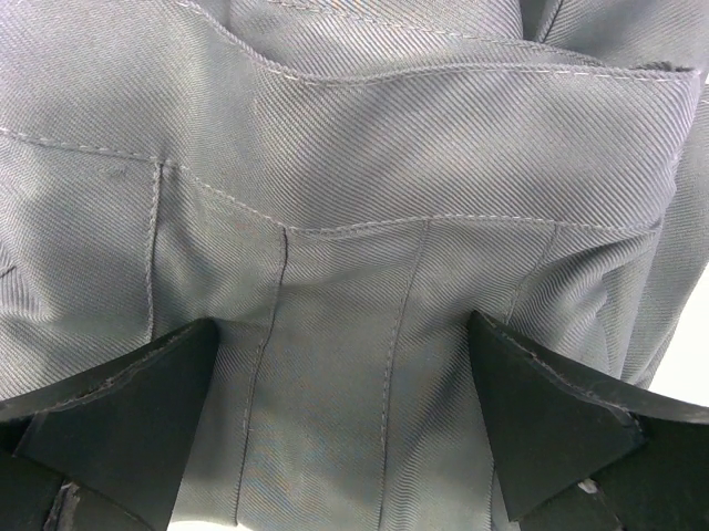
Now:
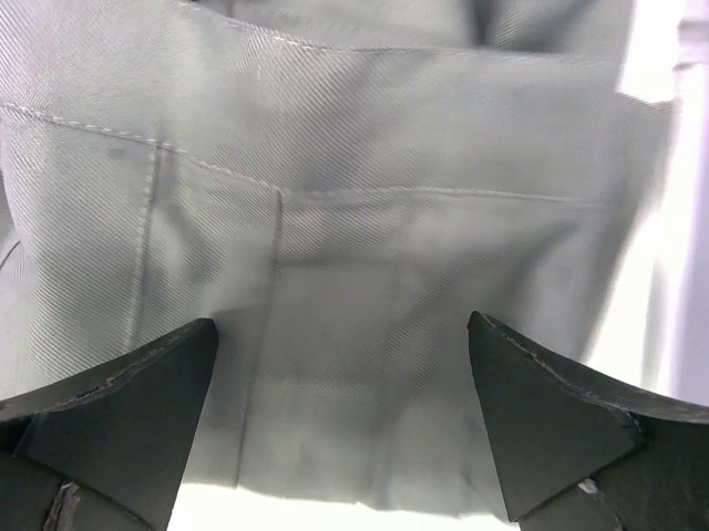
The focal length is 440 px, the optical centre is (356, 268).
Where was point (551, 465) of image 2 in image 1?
on the gripper
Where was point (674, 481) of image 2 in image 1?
on the gripper
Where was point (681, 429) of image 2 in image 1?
on the gripper
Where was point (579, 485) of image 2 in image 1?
on the gripper
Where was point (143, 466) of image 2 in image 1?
on the gripper
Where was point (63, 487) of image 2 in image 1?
on the gripper
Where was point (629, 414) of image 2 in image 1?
on the gripper
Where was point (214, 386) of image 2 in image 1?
moved
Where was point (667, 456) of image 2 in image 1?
on the gripper
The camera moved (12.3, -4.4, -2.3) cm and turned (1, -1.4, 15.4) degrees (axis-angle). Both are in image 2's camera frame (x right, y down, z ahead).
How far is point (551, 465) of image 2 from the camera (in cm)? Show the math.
In image 1: it moves with the camera, so can't triangulate
Depth by eye ≈ 8.7 cm
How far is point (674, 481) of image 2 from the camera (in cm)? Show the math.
In image 1: it moves with the camera, so can't triangulate
Depth by eye ≈ 5.6 cm
